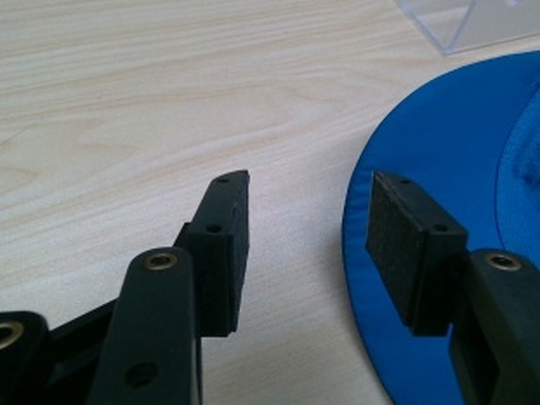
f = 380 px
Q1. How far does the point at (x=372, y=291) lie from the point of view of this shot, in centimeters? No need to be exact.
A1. 13

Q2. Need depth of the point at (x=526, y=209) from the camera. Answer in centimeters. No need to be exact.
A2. 15

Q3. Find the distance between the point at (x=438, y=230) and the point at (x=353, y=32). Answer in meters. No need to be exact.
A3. 0.18

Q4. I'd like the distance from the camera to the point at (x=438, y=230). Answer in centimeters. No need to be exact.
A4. 8

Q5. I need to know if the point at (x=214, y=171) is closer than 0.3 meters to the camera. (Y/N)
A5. Y

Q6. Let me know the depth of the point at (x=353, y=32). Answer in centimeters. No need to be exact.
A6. 22

